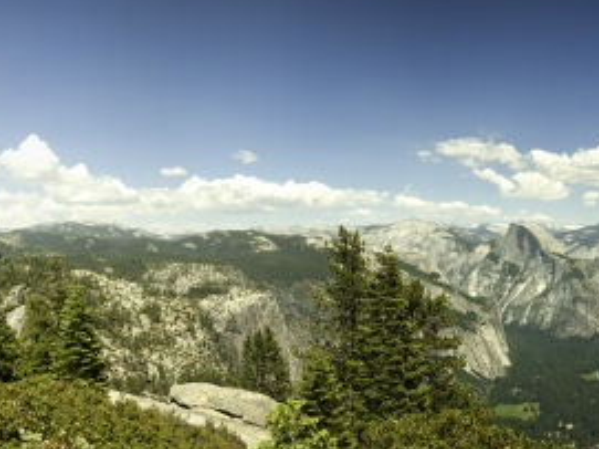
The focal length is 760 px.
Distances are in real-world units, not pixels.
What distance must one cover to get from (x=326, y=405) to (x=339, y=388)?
1.51m

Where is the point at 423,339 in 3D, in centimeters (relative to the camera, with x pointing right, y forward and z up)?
(673, 3959, -605)

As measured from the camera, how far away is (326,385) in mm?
39709

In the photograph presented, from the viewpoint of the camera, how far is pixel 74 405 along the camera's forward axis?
17.8m

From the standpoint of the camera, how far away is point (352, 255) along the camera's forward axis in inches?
1598

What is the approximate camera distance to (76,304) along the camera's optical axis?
46370mm

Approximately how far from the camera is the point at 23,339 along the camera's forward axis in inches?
2160

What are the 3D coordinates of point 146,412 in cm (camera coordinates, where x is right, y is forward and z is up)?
(-430, 2262, -548)

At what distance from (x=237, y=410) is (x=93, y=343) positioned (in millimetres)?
10969

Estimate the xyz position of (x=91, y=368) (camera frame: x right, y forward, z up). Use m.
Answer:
(-11.82, 45.64, -8.41)

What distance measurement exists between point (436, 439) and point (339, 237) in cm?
2659

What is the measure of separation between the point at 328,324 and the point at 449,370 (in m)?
7.08

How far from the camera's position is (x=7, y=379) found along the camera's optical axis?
2857 centimetres

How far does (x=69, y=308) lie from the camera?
46113 millimetres

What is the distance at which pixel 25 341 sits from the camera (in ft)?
179
